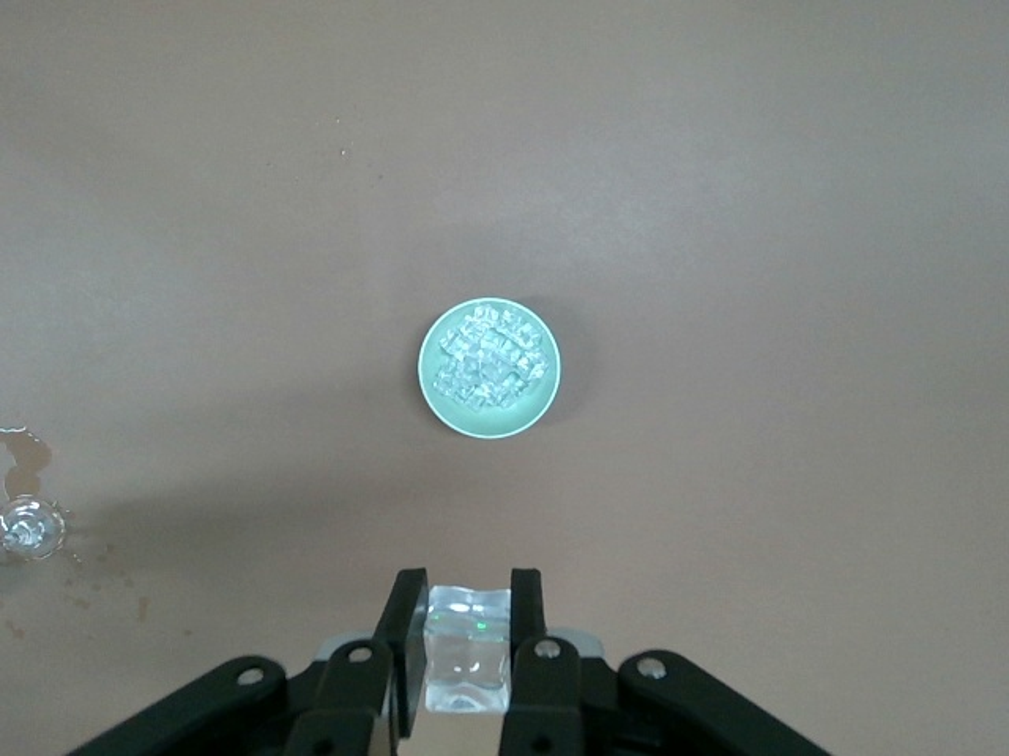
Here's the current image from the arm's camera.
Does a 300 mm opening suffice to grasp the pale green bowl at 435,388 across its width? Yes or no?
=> Yes.
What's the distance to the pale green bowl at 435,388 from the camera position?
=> The depth is 60.1 cm.
